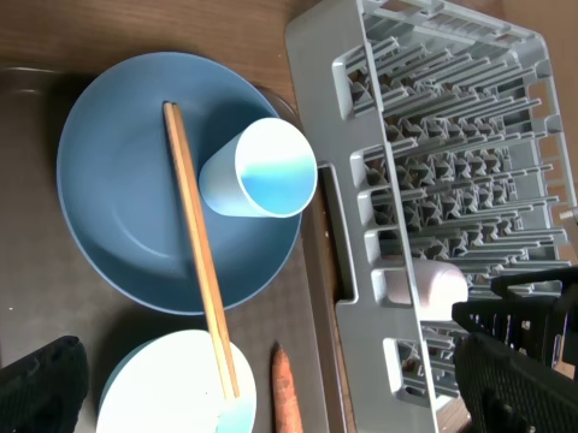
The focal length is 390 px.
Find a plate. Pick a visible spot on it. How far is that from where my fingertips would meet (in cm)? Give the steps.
Where the fingertips would meet: pixel (265, 355), depth: about 9.5 cm
Plate: pixel (163, 395), depth: about 30.3 cm
Ahead = object depth - fingertip depth = 30.3 - 9.5 = 20.8 cm
Right of the fingertips: about -8.2 cm
Down from the fingertips: about 10.5 cm
Distance = sqrt(ahead^2 + right^2 + down^2) = sqrt(20.8^2 + (-8.2)^2 + 10.5^2) = 24.7 cm
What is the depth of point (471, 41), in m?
0.558
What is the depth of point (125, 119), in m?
0.308
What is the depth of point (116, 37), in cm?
32.4
